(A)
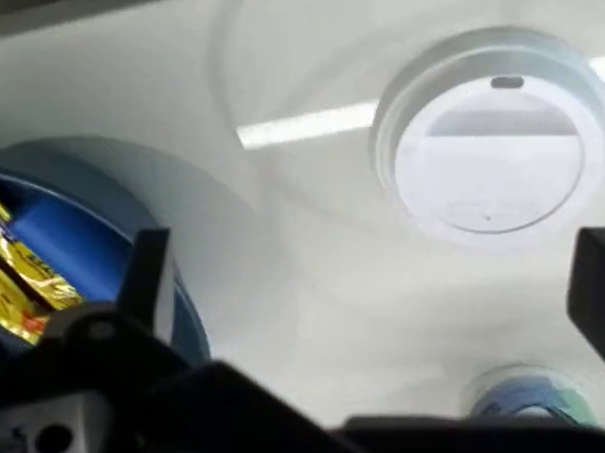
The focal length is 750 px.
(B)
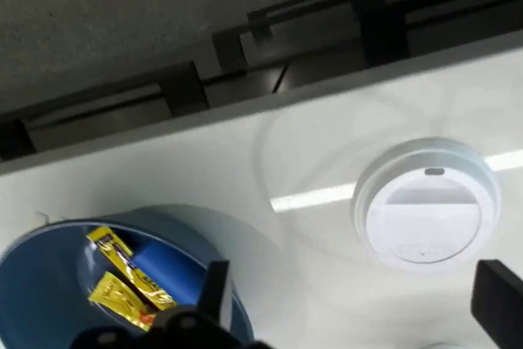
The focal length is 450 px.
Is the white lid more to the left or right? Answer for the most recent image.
right
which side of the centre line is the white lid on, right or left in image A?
right
